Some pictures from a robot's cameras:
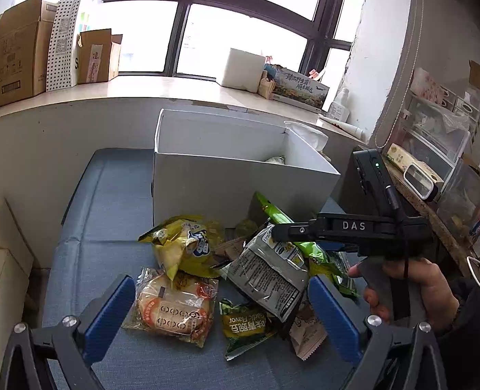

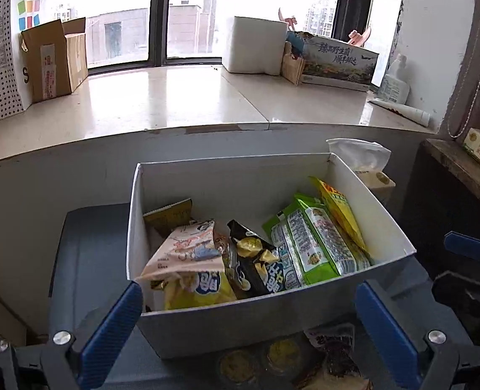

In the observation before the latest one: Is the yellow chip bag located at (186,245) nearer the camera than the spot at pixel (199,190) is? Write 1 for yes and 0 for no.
1
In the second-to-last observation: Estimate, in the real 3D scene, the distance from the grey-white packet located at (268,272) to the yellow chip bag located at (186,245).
about 8.7 centimetres
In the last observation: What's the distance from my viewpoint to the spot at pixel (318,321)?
about 26.5 centimetres
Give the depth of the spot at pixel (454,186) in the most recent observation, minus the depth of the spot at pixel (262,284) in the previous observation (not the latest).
60.7 centimetres
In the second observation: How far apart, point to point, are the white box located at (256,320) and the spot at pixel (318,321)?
about 10.2 centimetres
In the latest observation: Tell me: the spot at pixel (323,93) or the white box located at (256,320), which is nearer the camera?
the white box located at (256,320)
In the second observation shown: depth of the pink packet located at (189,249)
about 22.2 centimetres
